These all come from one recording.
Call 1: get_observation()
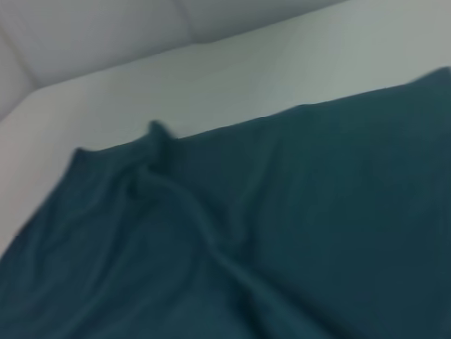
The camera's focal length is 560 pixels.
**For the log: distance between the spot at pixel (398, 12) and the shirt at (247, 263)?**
0.454 meters

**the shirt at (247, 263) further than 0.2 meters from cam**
yes

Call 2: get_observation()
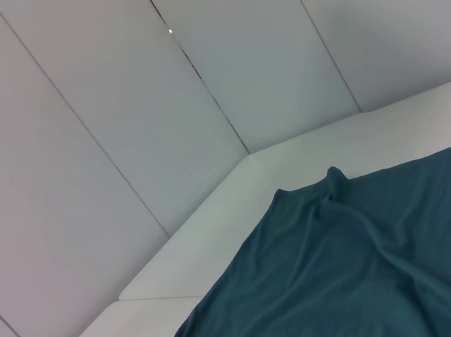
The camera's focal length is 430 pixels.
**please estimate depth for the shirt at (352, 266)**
0.532 meters

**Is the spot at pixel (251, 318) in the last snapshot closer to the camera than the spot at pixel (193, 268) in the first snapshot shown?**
no

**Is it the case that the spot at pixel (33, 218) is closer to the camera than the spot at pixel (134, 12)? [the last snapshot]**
yes

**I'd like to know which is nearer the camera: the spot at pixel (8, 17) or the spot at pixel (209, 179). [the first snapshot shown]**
the spot at pixel (209, 179)

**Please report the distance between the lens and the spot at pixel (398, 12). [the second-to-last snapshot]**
0.742 meters

